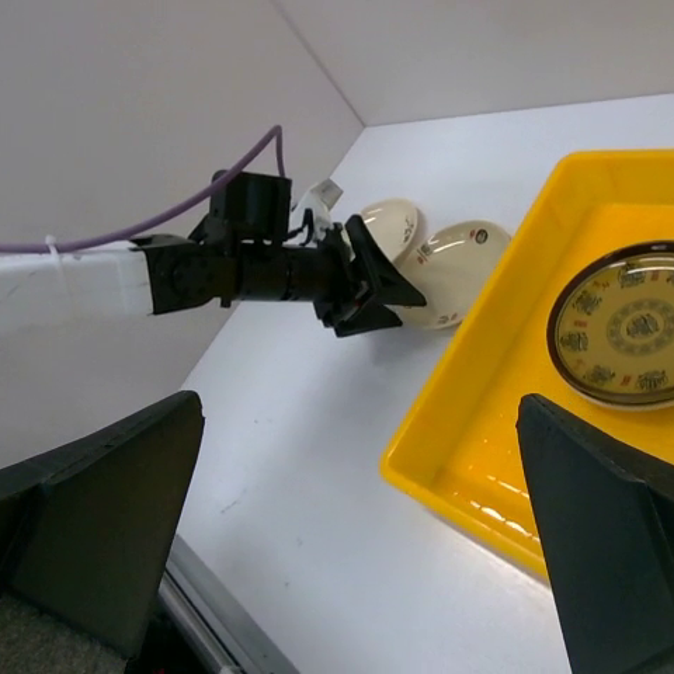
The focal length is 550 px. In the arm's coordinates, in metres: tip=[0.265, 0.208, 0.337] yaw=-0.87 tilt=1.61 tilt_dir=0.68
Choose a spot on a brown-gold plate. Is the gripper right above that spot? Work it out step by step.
Brown-gold plate: at (649, 323)
Where the gripper would land: (650, 649)
Offset right in the picture ≈ 0.075 m
Offset up in the picture ≈ 0.218 m
Picture right, in the arm's axes = (cos(yaw), sin(yaw)) = (cos(-0.87), sin(-0.87)) = (0.645, -0.764)
Picture up, in the arm's axes = (-sin(yaw), cos(yaw)) = (0.764, 0.645)
Move = offset right × picture right + offset up × picture up = 0.075 × (0.645, -0.764) + 0.218 × (0.764, 0.645) = (0.215, 0.083) m
New position = tip + move = (0.265, 0.208) + (0.215, 0.083) = (0.480, 0.291) m
Length of the move = √(0.215² + 0.083²) = 0.230 m
Lined up (within 0.02 m)? 0.230 ≥ 0.02, so no
